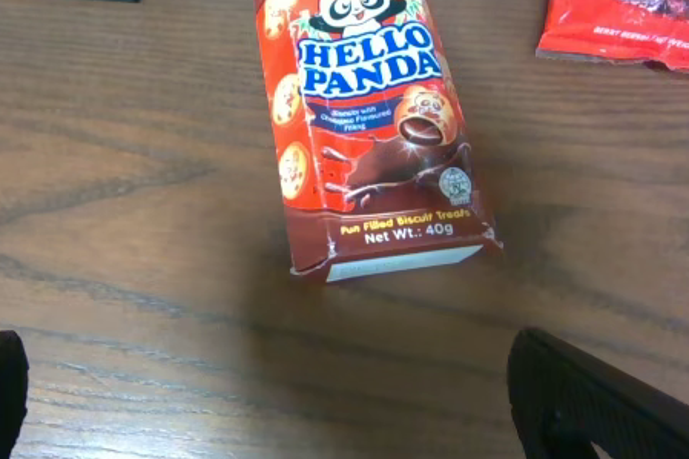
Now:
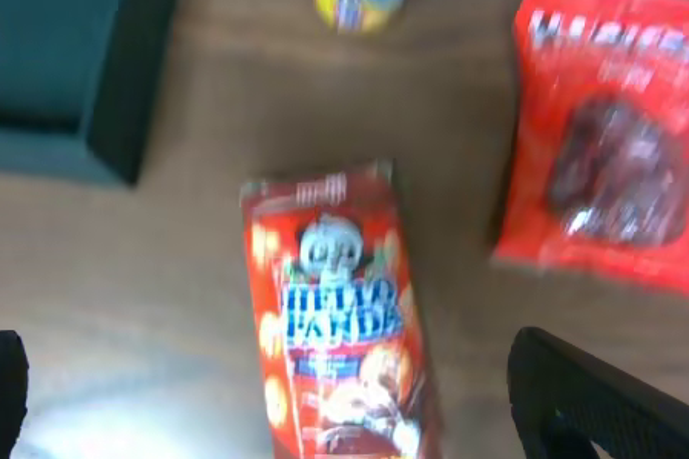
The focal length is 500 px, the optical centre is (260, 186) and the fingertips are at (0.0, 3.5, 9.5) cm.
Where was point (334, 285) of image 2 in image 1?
[359, 38]
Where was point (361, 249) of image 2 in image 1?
[389, 0]
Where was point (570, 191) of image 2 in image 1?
out of view
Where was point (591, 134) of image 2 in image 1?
out of view
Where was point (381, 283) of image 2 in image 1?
[414, 31]
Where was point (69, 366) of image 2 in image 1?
[55, 170]
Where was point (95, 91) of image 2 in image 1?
out of view
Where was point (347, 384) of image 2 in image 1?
[379, 134]
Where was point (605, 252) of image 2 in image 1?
[671, 32]
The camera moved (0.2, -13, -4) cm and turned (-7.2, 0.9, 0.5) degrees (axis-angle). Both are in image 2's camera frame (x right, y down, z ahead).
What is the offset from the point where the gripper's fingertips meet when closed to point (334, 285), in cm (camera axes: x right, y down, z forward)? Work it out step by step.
In image 1: (359, 38)
Lens distortion: small
With the camera's turn undone = (359, 38) rotated by (7.2, -0.9, -0.5) degrees = (354, -34)
Shift in y = -34 - 285 = -319 px
Pixels from centre = -34 - 186 = -220 px
Depth = (focal length × move down - pixels from centre × move ahead) / shift = (500 × (-13) - (-220) × (-4)) / (-319) = (-6500 - 880) / (-319) = -7380 / (-319) = 23.1 cm
Right of the camera = (x - centre x) × depth / focal length = (334 - 260) × 23.1 / 500 = 3.4 cm
Down from the camera = (y - centre y) × depth / focal length = (285 - 186) × 23.1 / 500 = 4.6 cm
From the fingertips = (right, down, depth) - fingertips = (3.4, 4.6, 23.1) - (0.0, 3.5, 9.5) = (3.4, 1.1, 13.6) cm
Between the fingers? no
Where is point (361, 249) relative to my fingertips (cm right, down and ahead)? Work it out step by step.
In image 1: (389, 0)
Lens distortion: small
With the camera's turn undone = (389, 0) rotated by (7.2, -0.9, -0.5) degrees = (386, -76)
Shift in y = -76 - 249 = -325 px
Pixels from centre = -76 - 186 = -262 px
Depth = (focal length × move down - pixels from centre × move ahead) / shift = (500 × (-13) - (-262) × (-4)) / (-325) = (-6500 - 1048) / (-325) = -7548 / (-325) = 23.2 cm
Right of the camera = (x - centre x) × depth / focal length = (361 - 260) × 23.2 / 500 = 4.7 cm
Down from the camera = (y - centre y) × depth / focal length = (249 - 186) × 23.2 / 500 = 2.9 cm
From the fingertips = (right, down, depth) - fingertips = (4.7, 2.9, 23.2) - (0.0, 3.5, 9.5) = (4.7, -0.6, 13.7) cm
Between the fingers? no
